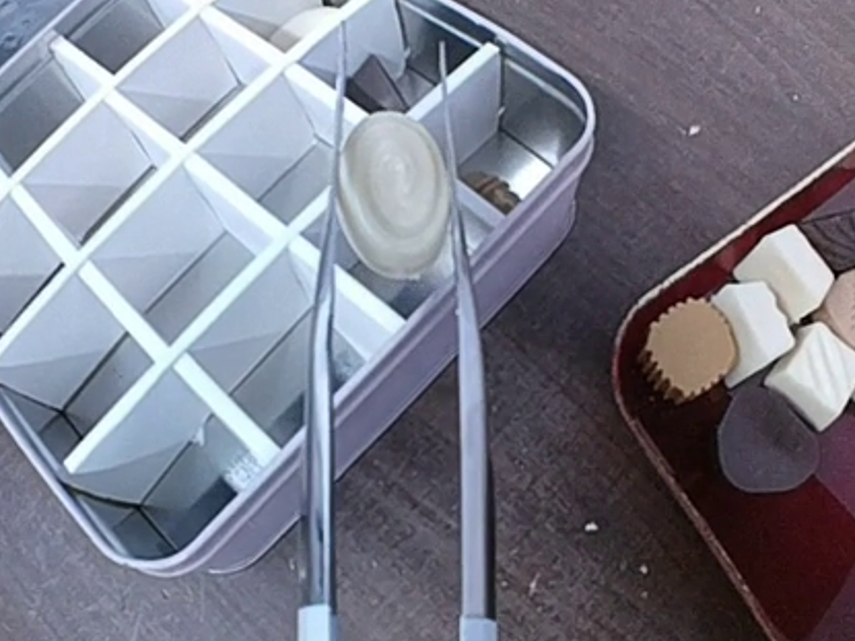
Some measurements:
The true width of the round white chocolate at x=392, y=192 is 2.4cm.
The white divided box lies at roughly 19.0cm from the camera.
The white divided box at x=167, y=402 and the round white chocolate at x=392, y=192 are 9.0cm apart.
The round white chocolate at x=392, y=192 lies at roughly 14.4cm from the camera.
